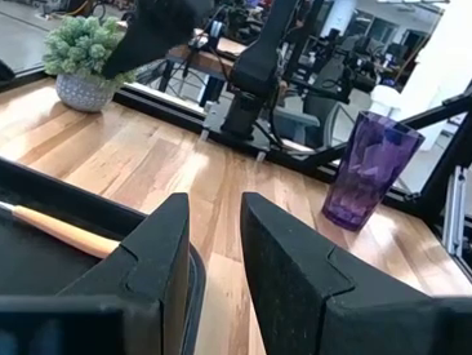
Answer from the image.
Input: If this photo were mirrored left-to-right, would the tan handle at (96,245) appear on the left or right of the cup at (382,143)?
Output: right
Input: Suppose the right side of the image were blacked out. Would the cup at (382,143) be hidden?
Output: yes
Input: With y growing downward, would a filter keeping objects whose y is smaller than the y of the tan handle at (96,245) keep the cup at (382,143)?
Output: yes
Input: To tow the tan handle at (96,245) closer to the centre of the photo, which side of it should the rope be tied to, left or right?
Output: right
